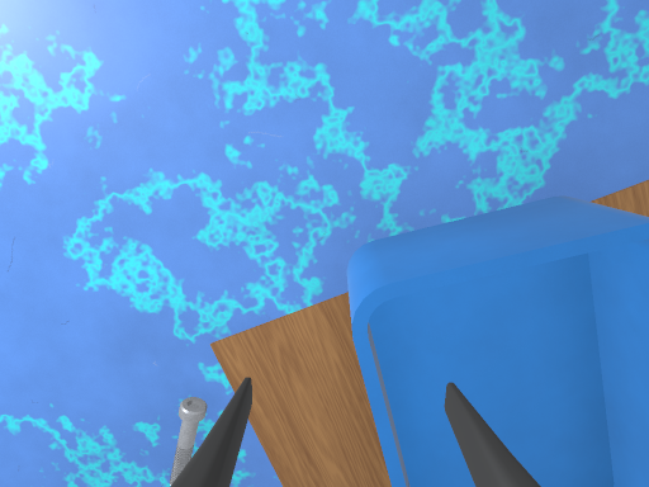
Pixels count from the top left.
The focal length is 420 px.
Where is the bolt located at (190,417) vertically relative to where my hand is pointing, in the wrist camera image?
9.6 cm down.
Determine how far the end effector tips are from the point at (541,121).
20.4 cm.
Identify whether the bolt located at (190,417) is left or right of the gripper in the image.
Left.
